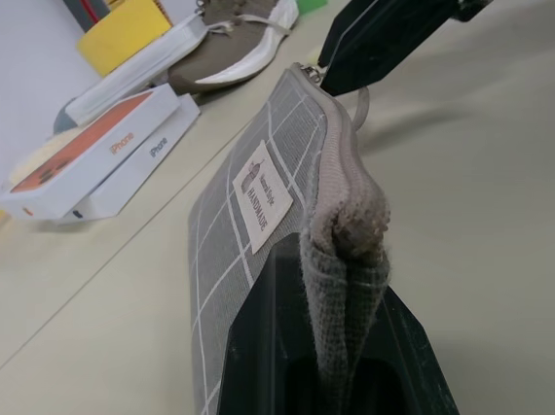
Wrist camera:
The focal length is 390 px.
### Given the surface at [17, 198] and the surface at [290, 74], return the one closer to the camera.
the surface at [290, 74]

### Range to the surface at [170, 66] in centimeters?
43.7 centimeters

### Give me the depth of the surface at [242, 204]. Use centimeters.
15.3 centimeters

